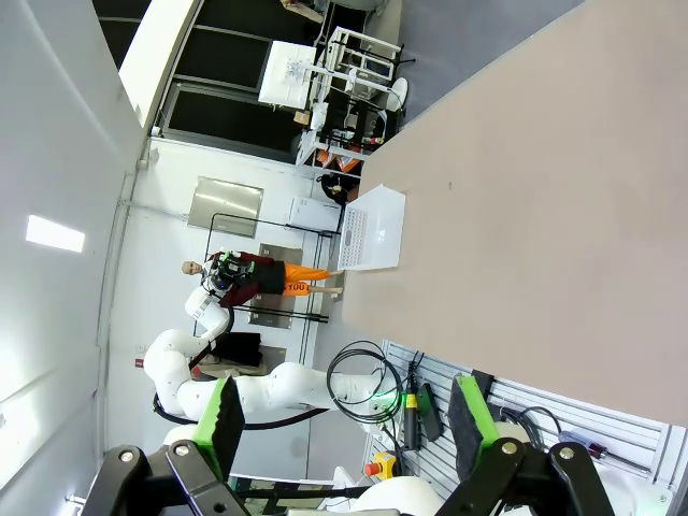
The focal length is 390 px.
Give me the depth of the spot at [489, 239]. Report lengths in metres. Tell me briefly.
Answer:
Relative to the camera, the spot at [489, 239] sits at a depth of 0.653 metres.
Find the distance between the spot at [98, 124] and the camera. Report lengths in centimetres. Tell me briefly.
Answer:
The distance between the lens and the spot at [98, 124] is 264.6 centimetres.
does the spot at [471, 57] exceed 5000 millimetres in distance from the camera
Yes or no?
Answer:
no
